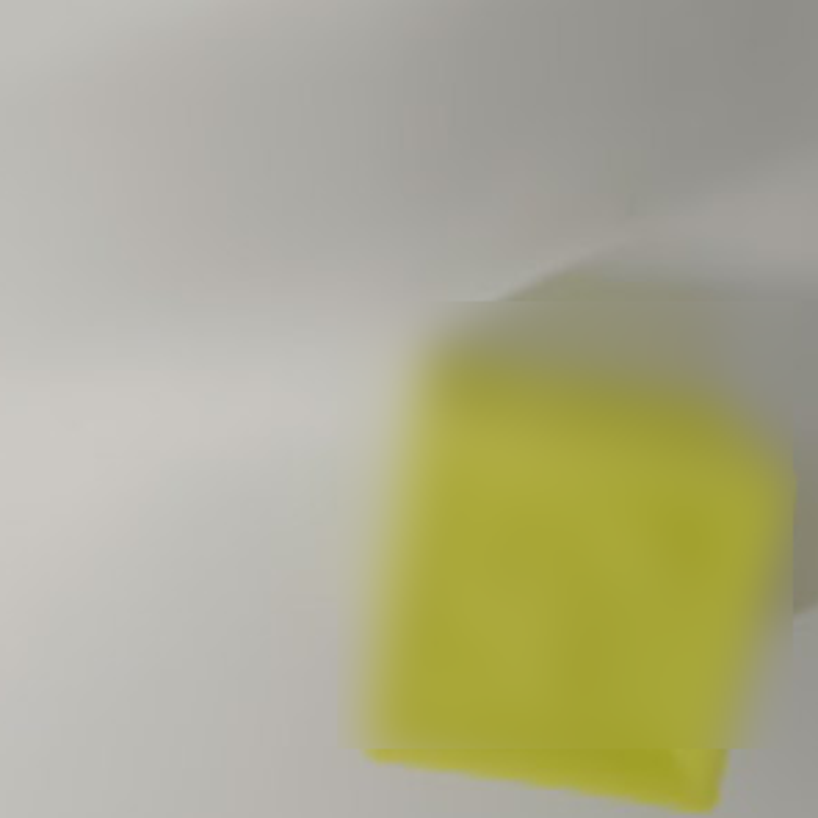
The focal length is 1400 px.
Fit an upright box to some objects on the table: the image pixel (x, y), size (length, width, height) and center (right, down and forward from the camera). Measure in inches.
yellow block: [590, 581], [2.8, 2.1, 2.0], [1.3, 1.0, 8.9] in

